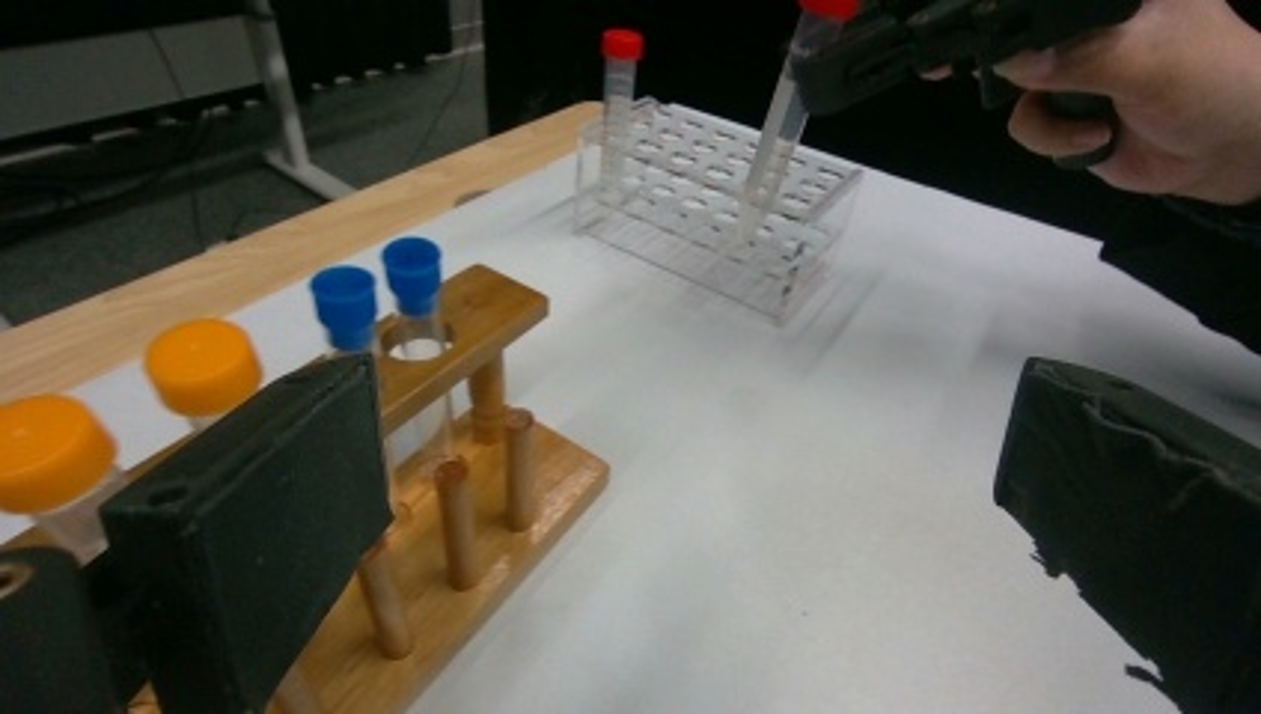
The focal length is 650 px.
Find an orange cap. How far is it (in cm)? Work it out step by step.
Position in the image: (57, 450)
Opposite edges: (57, 397), (57, 507)
Apparent size = 507 - 397 = 110 px
Physical size: about 2.1 cm
Depth = focal length * physical size / apparent size = 650 * 2.1 / 110 = 12.4 cm
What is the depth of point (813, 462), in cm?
30.0
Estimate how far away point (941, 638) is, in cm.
24.0
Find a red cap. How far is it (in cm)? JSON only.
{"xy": [623, 40], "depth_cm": 35.4}
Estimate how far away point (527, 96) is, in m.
1.519
